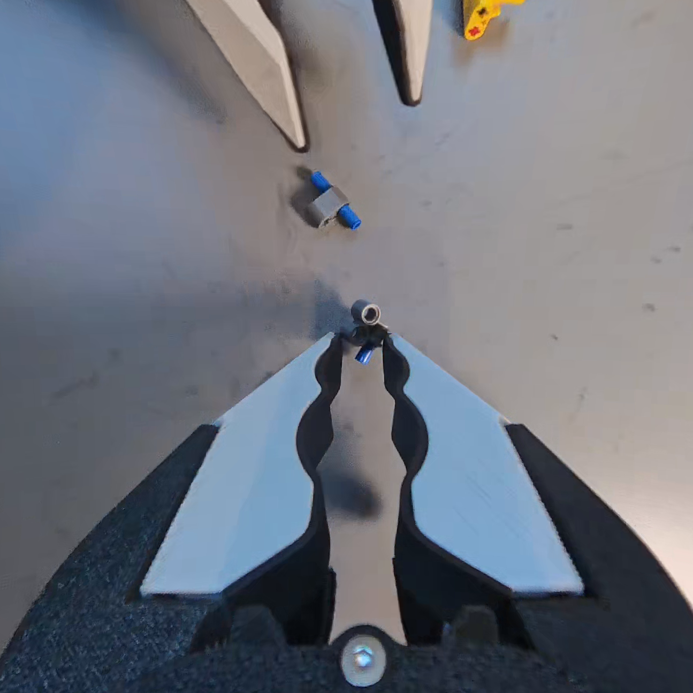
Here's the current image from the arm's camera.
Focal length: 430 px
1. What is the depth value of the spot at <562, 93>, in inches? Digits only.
7.1
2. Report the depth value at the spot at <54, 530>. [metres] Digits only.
0.146
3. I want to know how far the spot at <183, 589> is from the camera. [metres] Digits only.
0.062
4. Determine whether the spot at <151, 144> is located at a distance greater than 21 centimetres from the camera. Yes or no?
no
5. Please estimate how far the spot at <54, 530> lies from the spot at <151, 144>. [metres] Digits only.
0.139
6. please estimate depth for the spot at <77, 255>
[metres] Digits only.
0.159
